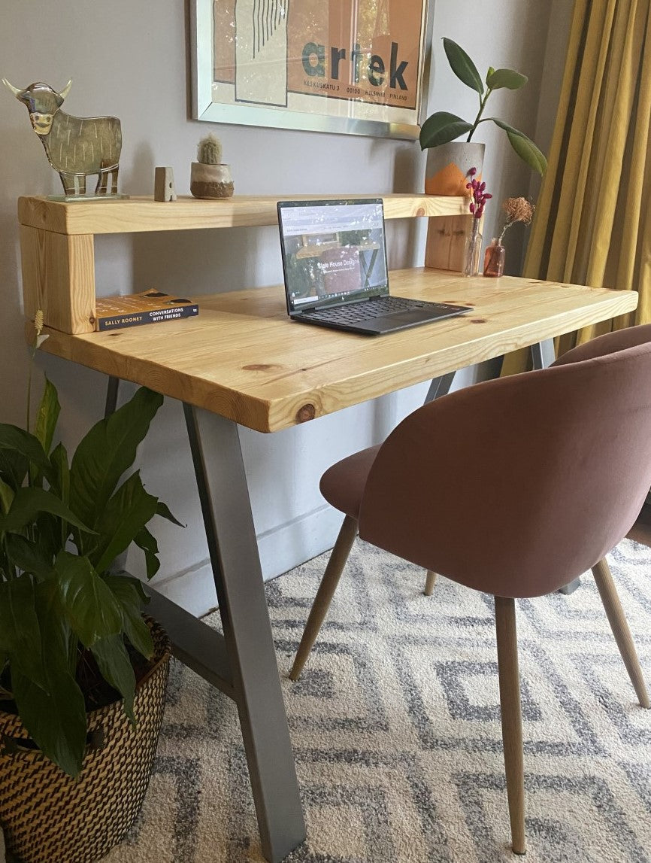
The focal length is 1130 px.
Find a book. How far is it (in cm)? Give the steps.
Location: (140, 309)
Endpoints: (95, 313), (197, 305)
Span in pixels = sqrt((197 - 95)^2 + (313 - 305)^2) = 102 px
Physical span: about 19.4 cm
Distance from the camera = focal length * physical span / span in pixels = 1130 * 19.4 / 102 = 214.9 cm
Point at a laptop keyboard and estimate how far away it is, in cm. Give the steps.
Location: (369, 309)
Endpoints: (305, 314), (443, 305)
Span in pixels = sqrt((443 - 305)^2 + (314 - 305)^2) = 138 px
Physical span: about 27.9 cm
Distance from the camera = focal length * physical span / span in pixels = 1130 * 27.9 / 138 = 228.5 cm
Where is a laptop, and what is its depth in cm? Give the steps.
Location: (345, 268)
Endpoints: (277, 205), (407, 327)
Span in pixels = sqrt((407 - 277)^2 + (327 - 205)^2) = 178 px
Physical span: about 36.0 cm
Distance from the camera = focal length * physical span / span in pixels = 1130 * 36.0 / 178 = 228.5 cm
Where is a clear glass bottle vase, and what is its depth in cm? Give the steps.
Location: (473, 251)
Endpoints: (470, 275), (475, 219)
Span in pixels = sqrt((475 - 470)^2 + (275 - 219)^2) = 56 px
Physical span: about 13.8 cm
Distance from the camera = focal length * physical span / span in pixels = 1130 * 13.8 / 56 = 278.5 cm
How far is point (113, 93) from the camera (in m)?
2.17
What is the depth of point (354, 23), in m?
2.56
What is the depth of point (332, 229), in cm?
230.8
